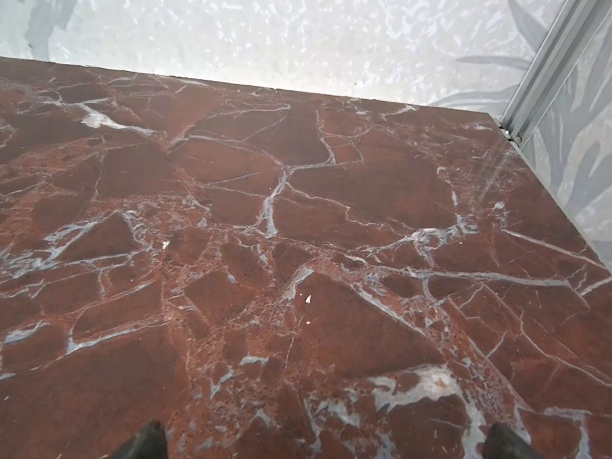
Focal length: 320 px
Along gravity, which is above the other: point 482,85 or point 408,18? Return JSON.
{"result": "point 408,18"}
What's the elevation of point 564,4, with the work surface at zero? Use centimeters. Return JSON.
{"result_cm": 11.0}
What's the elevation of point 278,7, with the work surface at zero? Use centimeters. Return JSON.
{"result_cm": 6.6}
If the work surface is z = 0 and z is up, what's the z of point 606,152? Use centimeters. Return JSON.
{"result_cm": 2.2}
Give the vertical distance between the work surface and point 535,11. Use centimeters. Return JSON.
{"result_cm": 10.0}
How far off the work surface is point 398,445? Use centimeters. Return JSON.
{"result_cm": 0.0}
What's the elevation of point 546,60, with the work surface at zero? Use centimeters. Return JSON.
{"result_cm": 6.1}
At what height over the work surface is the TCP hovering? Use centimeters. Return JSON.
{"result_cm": 6.8}
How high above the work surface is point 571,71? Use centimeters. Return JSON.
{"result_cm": 5.9}
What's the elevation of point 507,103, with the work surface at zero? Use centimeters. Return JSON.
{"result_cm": 0.0}
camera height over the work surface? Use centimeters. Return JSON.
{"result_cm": 17.1}
